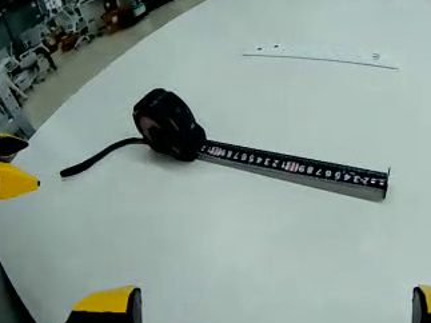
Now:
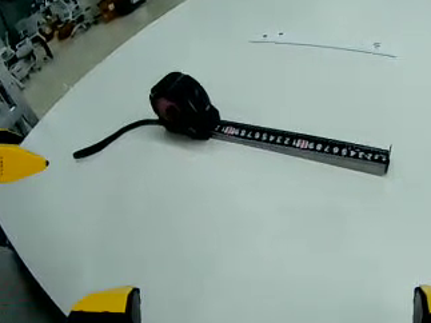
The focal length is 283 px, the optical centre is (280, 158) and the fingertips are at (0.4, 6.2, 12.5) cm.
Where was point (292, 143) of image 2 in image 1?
[281, 166]
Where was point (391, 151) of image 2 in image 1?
[389, 175]
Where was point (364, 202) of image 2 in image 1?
[360, 225]
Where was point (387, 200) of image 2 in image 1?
[384, 223]
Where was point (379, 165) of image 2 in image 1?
[376, 190]
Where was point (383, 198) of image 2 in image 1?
[380, 220]
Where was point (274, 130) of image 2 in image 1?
[262, 151]
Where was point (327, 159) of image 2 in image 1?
[319, 183]
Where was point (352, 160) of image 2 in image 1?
[347, 185]
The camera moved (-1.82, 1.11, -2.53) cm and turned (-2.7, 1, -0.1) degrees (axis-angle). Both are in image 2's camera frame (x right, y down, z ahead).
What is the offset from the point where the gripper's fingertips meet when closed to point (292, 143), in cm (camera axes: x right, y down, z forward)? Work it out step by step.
In image 1: (281, 166)
Lens distortion: small
Corrected for the turn = (281, 166) rotated by (2.7, -1, 0.1) degrees = (276, 153)
Parallax in x = 276 − 292 = -16 px
Pixels from centre = 276 − 280 = -4 px
Depth = (focal length × move right − pixels from centre × move ahead) / parallax = (283 × (-1.82) − (-4) × (-2.53)) / (-16) = (-515.06 − 10.12) / (-16) = -525.18 / (-16) = 32.8 cm
Right of the camera = (x − centre x) × depth / focal length = (292 − 280) × 32.8 / 283 = 1.4 cm
Down from the camera = (y − centre y) × depth / focal length = (143 − 158) × 32.8 / 283 = -1.7 cm
Offset = (right, down, depth) − fingertips = (1.4, -1.7, 32.8) − (0.4, 6.2, 12.5) = (1.0, -7.9, 20.3) cm
Between the fingers? no
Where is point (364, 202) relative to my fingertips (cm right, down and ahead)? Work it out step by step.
In image 1: (360, 225)
Lens distortion: too large to triangulate
Estimated depth ≈ 28.2 cm
Right of the camera ≈ 8.8 cm
Down from the camera ≈ 4.5 cm
Offset = (right, down, depth) − fingertips = (8.8, 4.5, 28.2) − (0.4, 6.2, 12.5) = (8.4, -1.7, 15.7) cm
Between the fingers? no
